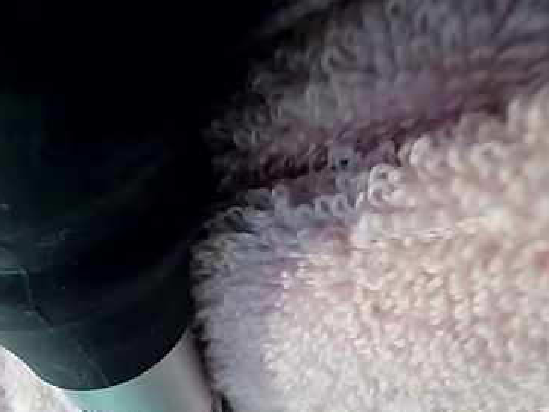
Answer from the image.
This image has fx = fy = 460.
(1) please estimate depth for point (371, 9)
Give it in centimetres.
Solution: 6.5 centimetres
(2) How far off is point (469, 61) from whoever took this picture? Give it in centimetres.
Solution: 6.6 centimetres
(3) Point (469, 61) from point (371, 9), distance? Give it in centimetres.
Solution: 1.5 centimetres
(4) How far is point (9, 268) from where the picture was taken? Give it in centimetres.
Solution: 6.0 centimetres
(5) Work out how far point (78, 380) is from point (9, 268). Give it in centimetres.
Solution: 1.9 centimetres
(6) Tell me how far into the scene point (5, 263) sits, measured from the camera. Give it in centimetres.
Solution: 6.0 centimetres
